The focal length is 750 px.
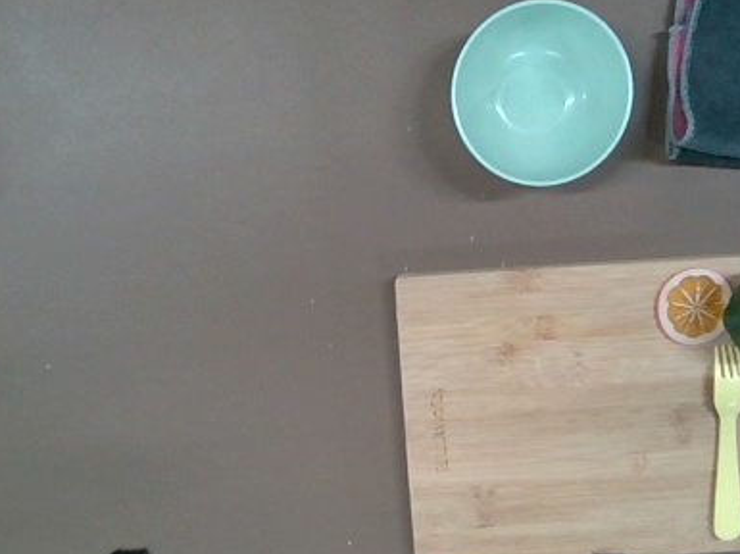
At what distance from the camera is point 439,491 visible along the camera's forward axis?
22.78 inches

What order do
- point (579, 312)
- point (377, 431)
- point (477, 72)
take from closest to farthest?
point (477, 72), point (579, 312), point (377, 431)

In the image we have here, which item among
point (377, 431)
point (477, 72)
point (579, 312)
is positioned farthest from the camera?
point (377, 431)

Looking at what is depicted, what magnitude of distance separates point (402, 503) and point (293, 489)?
89 mm

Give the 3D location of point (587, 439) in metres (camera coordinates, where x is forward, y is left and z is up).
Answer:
(0.560, -0.168, -0.126)

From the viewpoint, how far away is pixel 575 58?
50.6cm

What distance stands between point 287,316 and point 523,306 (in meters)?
0.18

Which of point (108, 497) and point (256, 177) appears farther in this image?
point (108, 497)

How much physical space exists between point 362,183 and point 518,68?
140 mm

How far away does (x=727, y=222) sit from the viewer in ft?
1.77

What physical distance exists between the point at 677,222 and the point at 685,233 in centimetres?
1.1

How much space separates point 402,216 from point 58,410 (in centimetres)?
31.4

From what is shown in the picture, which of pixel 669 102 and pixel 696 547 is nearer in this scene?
pixel 669 102

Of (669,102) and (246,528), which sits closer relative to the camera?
(669,102)

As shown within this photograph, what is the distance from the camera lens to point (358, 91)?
21.68 inches

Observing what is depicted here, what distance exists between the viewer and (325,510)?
0.60 metres

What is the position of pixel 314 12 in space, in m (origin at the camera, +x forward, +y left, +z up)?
(0.546, 0.039, 0.190)

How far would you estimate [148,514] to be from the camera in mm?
614

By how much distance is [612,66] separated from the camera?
48.7cm

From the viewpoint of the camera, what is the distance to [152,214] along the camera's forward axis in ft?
1.90

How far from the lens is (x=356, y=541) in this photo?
60.3 centimetres

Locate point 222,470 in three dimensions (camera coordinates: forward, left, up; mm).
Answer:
(603, 118, -155)

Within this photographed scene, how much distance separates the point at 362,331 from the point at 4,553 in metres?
0.35
